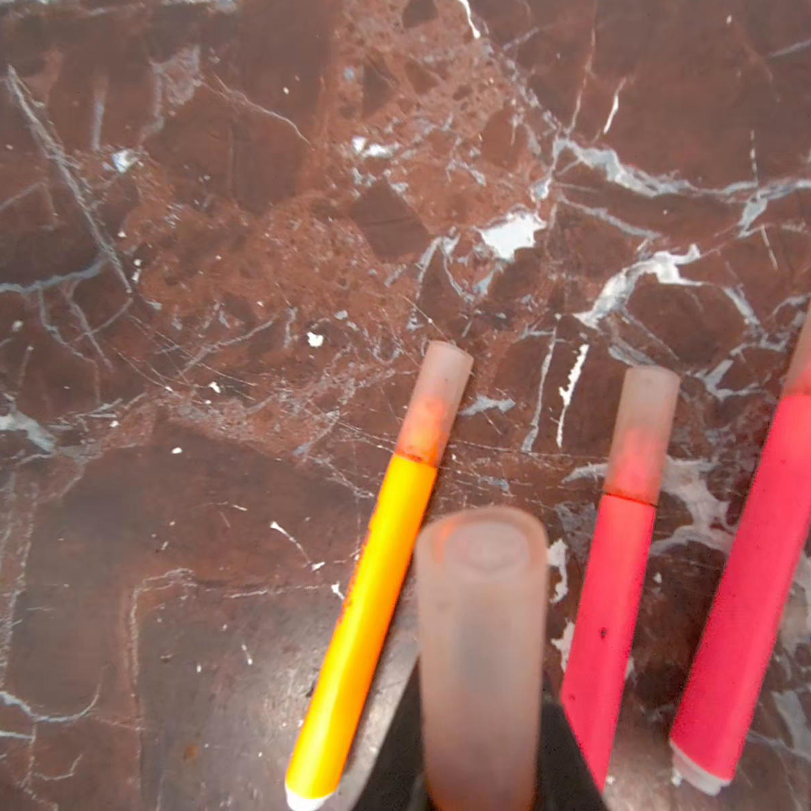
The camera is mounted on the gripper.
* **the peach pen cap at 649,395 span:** 0.036 meters
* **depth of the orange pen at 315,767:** 0.131 meters
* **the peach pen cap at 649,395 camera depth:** 0.130 meters
